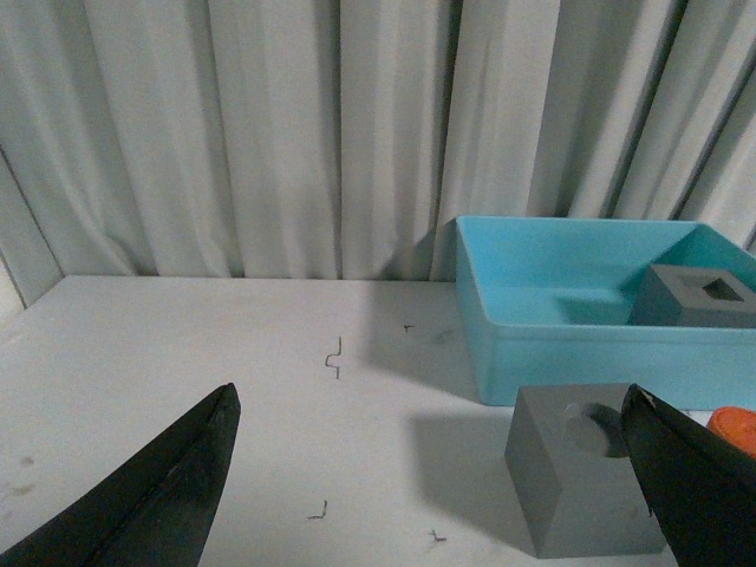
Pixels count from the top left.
Where is the round-hole cube at (567, 484) left-right relative to the gripper fingers, and how far?
A) 11 centimeters to the left
B) 11 centimeters to the right

B) 11 centimeters to the right

In the camera on the hand, the round-hole cube at (567, 484) is how much up or down from the gripper center line?
A) 18 centimeters up
B) 18 centimeters down

B) 18 centimeters down

how much further forward from the gripper tips to the round-hole cube at (567, 484)
A) 11 centimeters
B) 6 centimeters

A) 11 centimeters

